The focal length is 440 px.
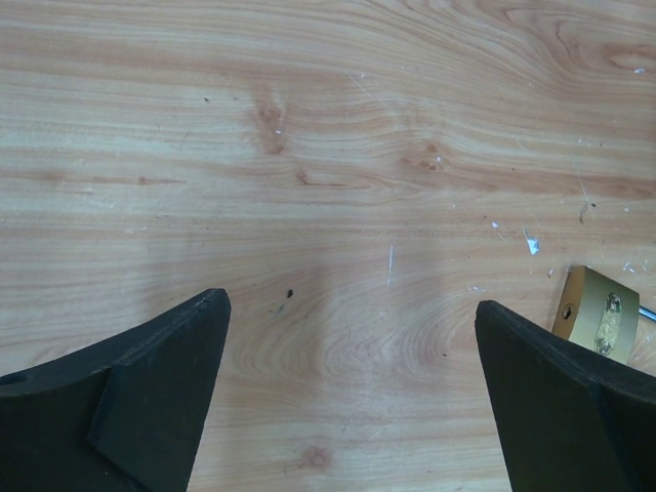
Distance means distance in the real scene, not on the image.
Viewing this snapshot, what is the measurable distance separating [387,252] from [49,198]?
163 millimetres

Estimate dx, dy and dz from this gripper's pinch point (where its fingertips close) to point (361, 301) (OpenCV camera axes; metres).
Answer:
(0.010, 0.009, 0.083)

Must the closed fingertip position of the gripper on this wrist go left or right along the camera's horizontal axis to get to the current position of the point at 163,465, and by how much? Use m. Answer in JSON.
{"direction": "left", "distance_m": 0.046}

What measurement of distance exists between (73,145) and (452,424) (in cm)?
23.6

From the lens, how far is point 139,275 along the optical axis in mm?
209

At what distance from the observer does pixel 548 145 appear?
0.273 m

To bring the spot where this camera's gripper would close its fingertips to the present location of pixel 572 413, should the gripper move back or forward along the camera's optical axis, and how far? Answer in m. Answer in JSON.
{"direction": "back", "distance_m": 0.069}

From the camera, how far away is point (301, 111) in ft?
0.776

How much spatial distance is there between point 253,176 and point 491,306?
13.9 cm

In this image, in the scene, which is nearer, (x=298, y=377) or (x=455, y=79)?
(x=298, y=377)

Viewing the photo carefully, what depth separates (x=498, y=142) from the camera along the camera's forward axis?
26.4 cm

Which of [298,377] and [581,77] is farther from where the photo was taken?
[581,77]

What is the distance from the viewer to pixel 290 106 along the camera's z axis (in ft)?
0.772

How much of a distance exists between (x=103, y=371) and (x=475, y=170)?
0.228m

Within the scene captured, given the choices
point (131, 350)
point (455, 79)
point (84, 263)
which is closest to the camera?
point (131, 350)

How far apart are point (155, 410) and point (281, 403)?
126mm

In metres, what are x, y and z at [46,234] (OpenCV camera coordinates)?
(-0.125, -0.005, 0.202)

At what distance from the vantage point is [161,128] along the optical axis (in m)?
0.219

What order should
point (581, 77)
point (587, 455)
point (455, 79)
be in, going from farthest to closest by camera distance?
point (581, 77) → point (455, 79) → point (587, 455)

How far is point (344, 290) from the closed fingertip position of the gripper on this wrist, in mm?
82

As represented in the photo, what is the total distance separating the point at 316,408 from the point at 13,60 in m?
0.214

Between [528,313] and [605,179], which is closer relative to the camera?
[528,313]

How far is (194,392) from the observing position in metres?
0.121

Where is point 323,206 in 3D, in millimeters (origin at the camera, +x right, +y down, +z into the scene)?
(-2, -21, 233)

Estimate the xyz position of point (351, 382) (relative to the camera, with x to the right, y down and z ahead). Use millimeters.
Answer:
(12, 70, 226)

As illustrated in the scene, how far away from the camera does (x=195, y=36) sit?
0.228m

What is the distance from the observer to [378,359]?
231 mm
